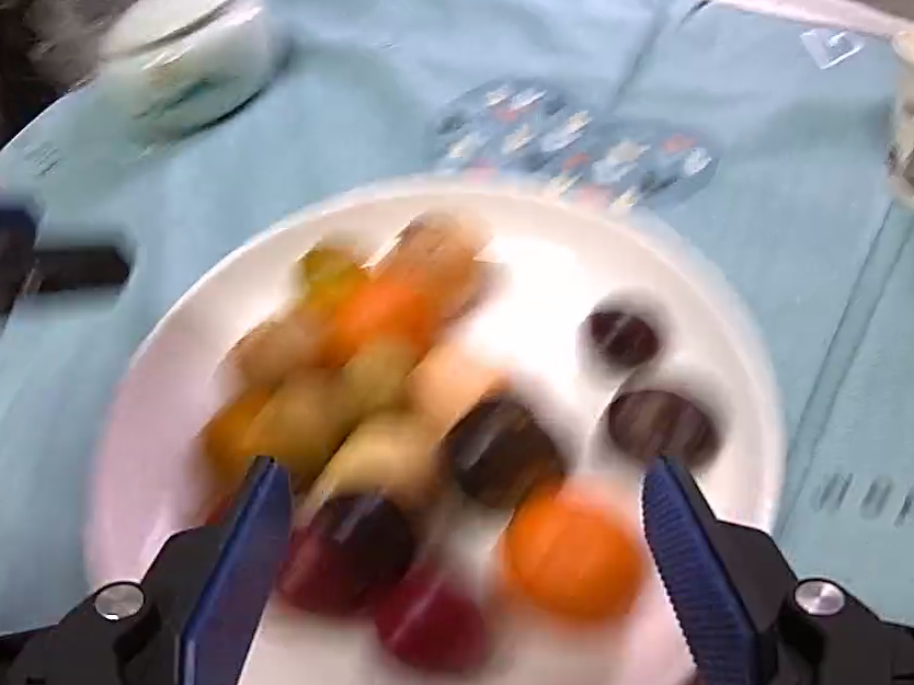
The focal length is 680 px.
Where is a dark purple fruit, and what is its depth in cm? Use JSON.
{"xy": [653, 422], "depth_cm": 22.0}
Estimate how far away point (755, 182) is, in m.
0.33
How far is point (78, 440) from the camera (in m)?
0.28
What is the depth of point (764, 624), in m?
0.07
